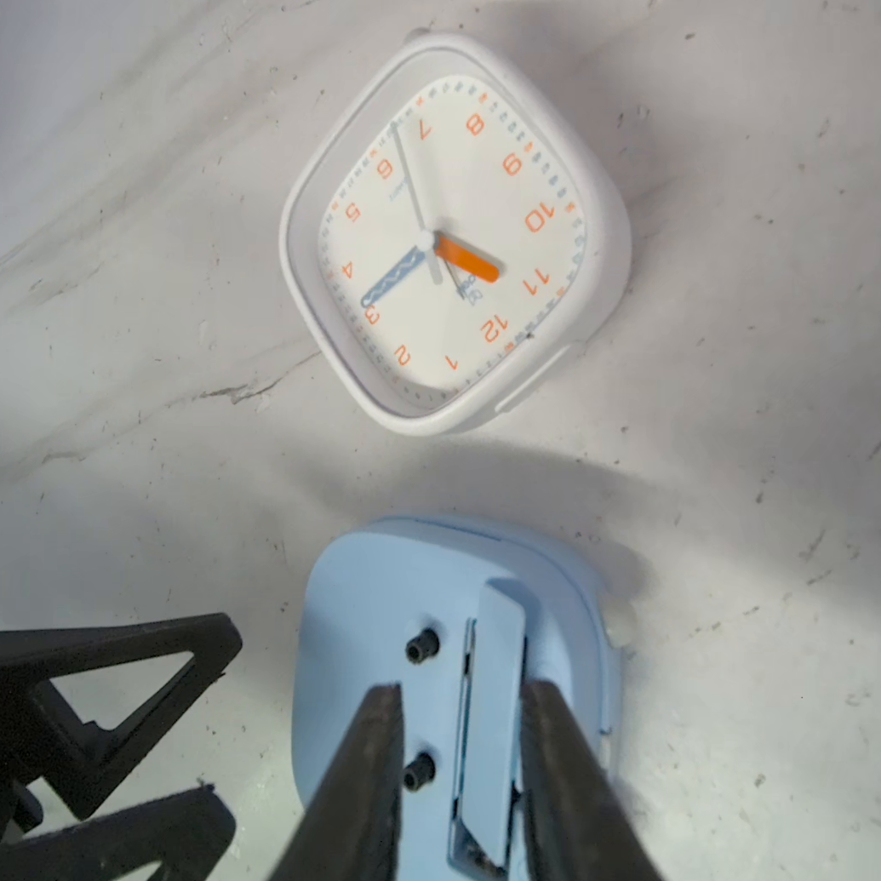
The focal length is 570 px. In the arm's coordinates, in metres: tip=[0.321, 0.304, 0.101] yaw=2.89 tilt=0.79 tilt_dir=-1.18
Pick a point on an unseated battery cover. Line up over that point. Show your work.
Unseated battery cover: at (501, 643)
Spot straight below the gripper: (561, 646)
Error right in the picture ≈ -0.015 m
Error up in the picture ≈ -0.001 m
Picture right, in the arm's axes = (cos(yaw), sin(yaw)) = (cos(2.89), sin(2.89)) = (-0.969, 0.249)
Picture up, in the arm's axes = (-sin(yaw), cos(yaw)) = (-0.249, -0.969)
Move = error right * picture right + error up * picture up = -0.015 * (-0.969, 0.249) + (-0.001) * (-0.249, -0.969) = (0.015, -0.003) m
Goal = tip + move = (0.321, 0.304) + (0.015, -0.003) = (0.336, 0.301) m
Distance to move = sqrt(0.015^2 + (-0.003)^2) = 0.015 m
Lined up already (within 0.02 m)? 0.015 < 0.02, so yes
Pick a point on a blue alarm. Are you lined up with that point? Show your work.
Blue alarm: at (357, 589)
Spot straight below the gripper: (561, 646)
Error right in the picture ≈ -0.060 m
Error up in the picture ≈ 0.006 m
Picture right, in the arm's axes = (cos(yaw), sin(yaw)) = (cos(2.89), sin(2.89)) = (-0.969, 0.249)
Picture up, in the arm's axes = (-sin(yaw), cos(yaw)) = (-0.249, -0.969)
Move = error right * picture right + error up * picture up = -0.060 * (-0.969, 0.249) + 0.006 * (-0.249, -0.969) = (0.057, -0.021) m
Goal = tip + move = (0.321, 0.304) + (0.057, -0.021) = (0.378, 0.283) m
Distance to move = sqrt(0.057^2 + (-0.021)^2) = 0.061 m
Lined up (within 0.02 m)? 0.061 >= 0.02, so no
